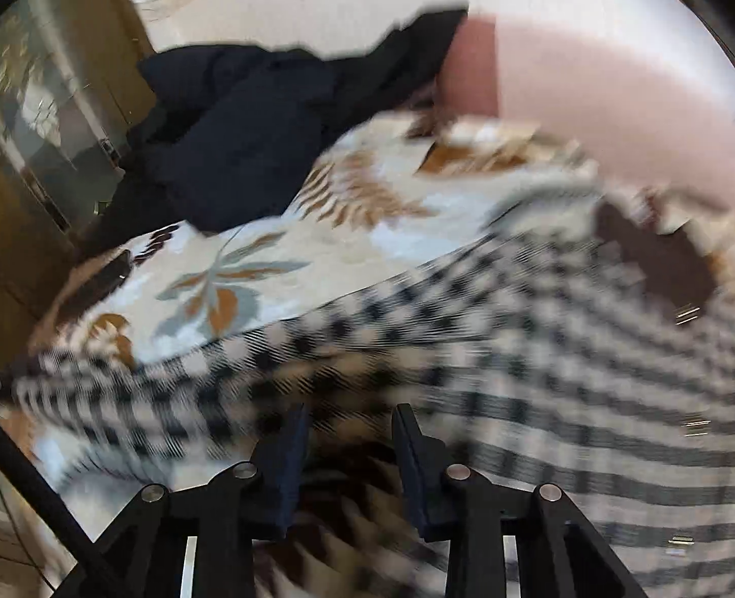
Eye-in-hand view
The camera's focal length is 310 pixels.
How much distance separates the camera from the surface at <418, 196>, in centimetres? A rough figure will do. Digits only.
32

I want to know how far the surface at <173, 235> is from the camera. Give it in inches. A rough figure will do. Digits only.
14

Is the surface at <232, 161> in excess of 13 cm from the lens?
Yes

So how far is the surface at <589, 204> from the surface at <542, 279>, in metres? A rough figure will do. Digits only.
0.19

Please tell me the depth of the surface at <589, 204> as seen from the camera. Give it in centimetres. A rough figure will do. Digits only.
29

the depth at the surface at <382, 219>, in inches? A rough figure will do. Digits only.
12

